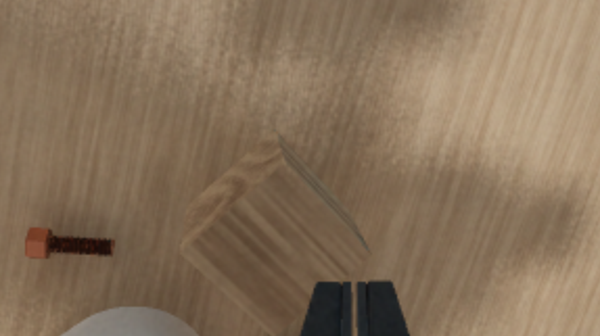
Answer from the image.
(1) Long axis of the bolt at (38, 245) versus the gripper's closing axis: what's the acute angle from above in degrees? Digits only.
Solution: 9
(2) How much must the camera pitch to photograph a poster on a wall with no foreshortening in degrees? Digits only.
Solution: 72
